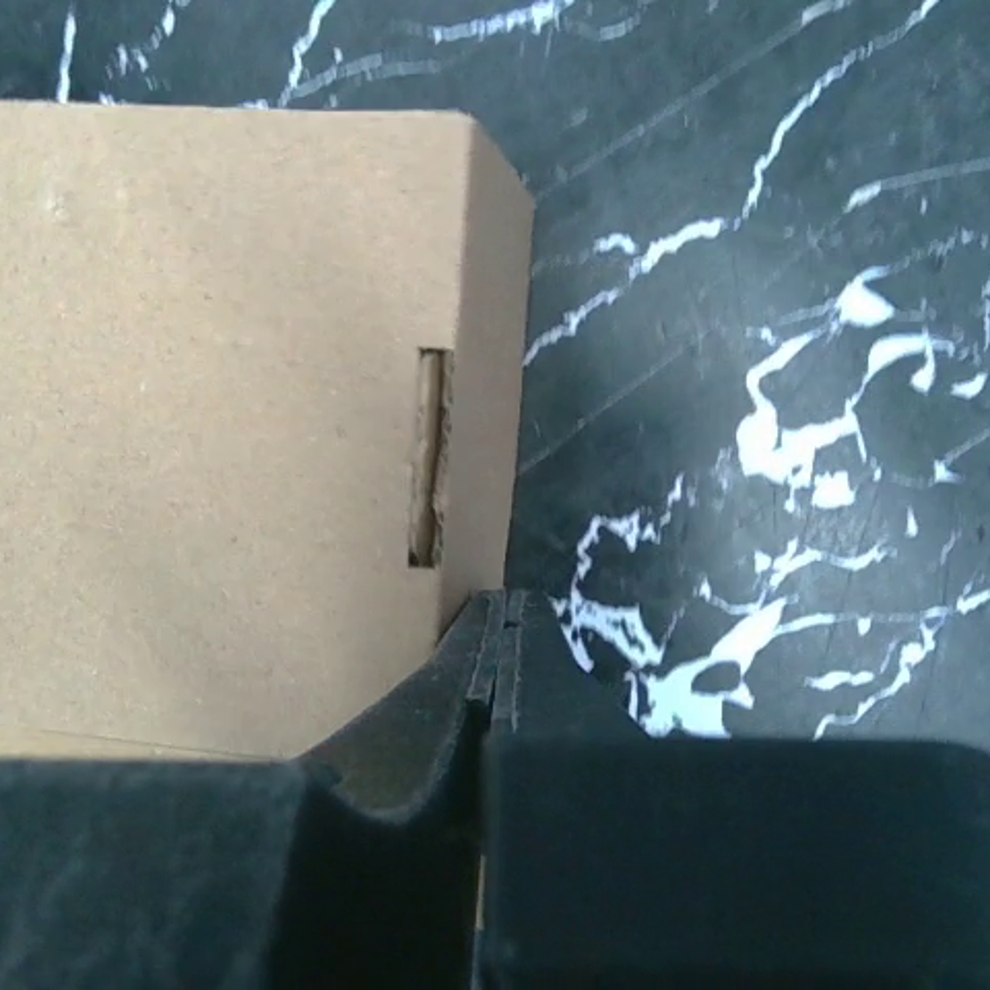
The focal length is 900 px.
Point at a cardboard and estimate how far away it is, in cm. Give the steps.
Pixel: (85, 448)
Edge pixels: (103, 108), (103, 737)
Span in the image = 737 − 108 = 629 px
Actual span ≈ 9.0 cm
Depth = focal length × actual span / span in the image = 900 × 9.0 / 629 = 12.9 cm
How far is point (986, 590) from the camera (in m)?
0.164
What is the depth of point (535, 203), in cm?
16.7
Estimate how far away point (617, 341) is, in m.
0.168
